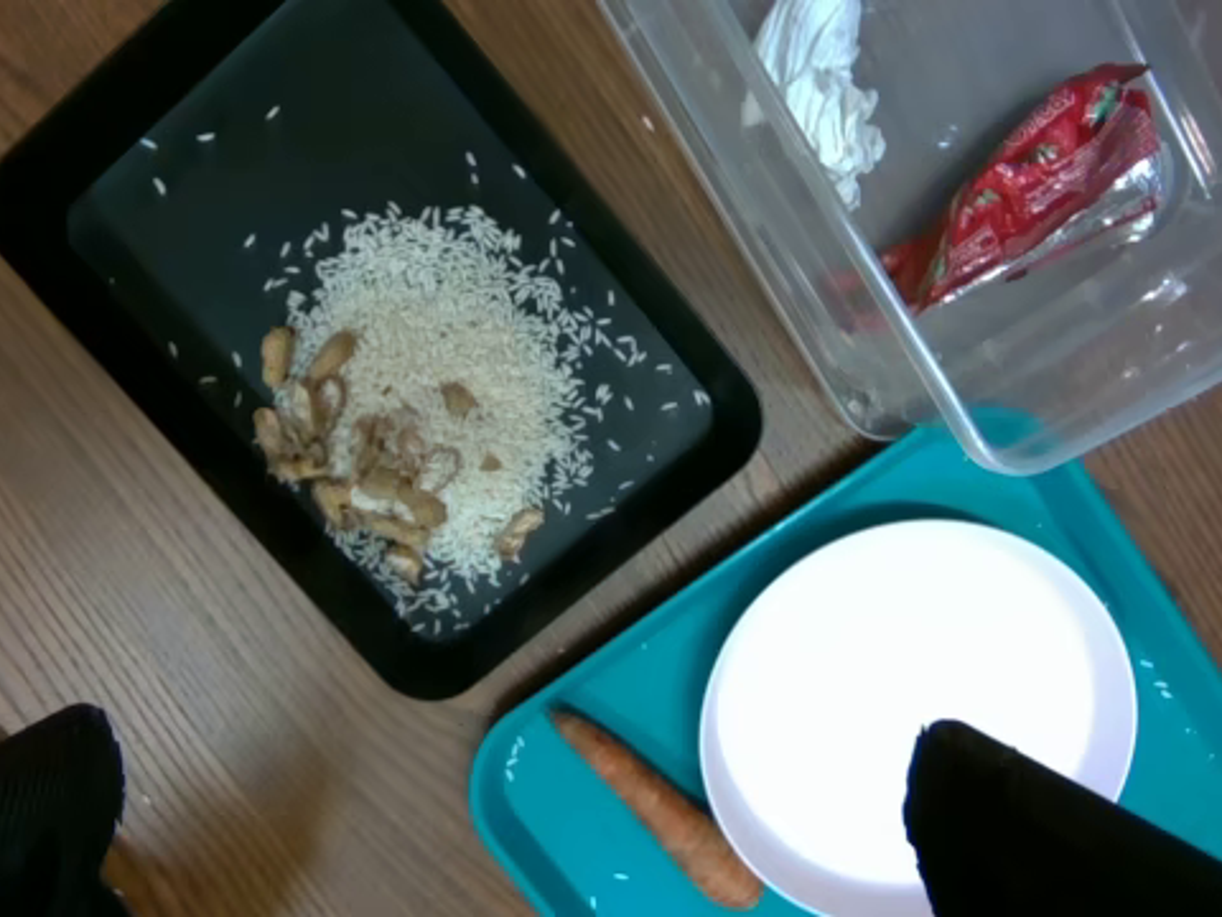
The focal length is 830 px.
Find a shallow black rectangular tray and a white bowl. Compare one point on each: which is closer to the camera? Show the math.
Shallow black rectangular tray: at (138, 87), depth ≈ 32.0 cm
White bowl: at (930, 622), depth ≈ 35.8 cm
Depths: 32.0 < 35.8
Closer to the camera: shallow black rectangular tray
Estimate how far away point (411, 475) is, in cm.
35.1
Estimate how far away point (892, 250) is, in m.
0.336
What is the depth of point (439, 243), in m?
0.346
